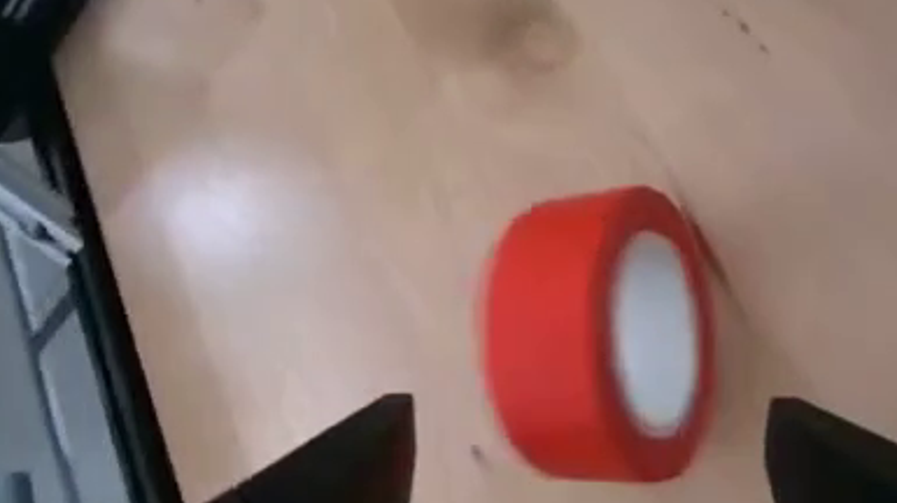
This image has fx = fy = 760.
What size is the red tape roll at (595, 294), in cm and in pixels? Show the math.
Physical size ~ 5.3 cm
Edge pixels: (598, 194), (598, 478)
Size in pixels = 478 - 194 = 284 px
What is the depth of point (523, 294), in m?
0.134
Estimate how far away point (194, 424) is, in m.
0.294
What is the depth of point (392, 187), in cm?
24.1
